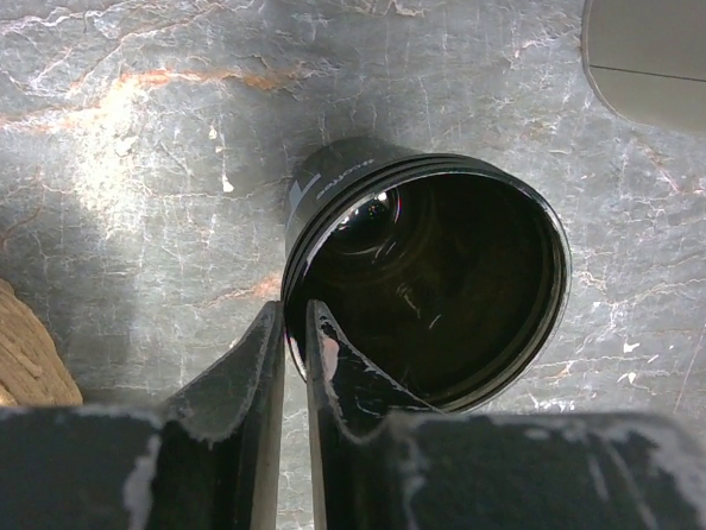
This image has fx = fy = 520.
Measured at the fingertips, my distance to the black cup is 8 cm.
